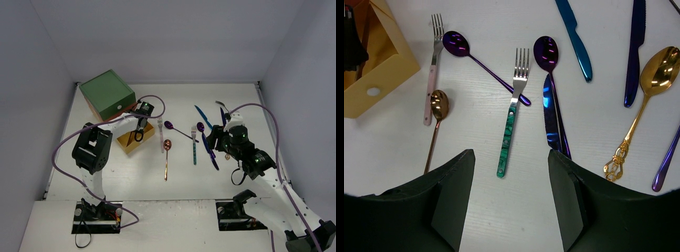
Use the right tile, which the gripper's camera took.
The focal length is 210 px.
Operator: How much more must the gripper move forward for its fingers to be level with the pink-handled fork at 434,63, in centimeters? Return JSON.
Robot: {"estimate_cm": 26.3}
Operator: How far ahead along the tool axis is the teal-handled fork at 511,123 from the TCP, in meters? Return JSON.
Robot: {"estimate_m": 0.138}
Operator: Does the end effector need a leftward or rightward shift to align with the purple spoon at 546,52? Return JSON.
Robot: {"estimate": "right"}
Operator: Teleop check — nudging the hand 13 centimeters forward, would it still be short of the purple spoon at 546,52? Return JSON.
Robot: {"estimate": true}
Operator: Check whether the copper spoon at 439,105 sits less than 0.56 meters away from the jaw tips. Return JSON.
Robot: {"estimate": true}
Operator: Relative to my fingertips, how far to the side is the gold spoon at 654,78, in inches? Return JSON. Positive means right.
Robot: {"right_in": 7.8}
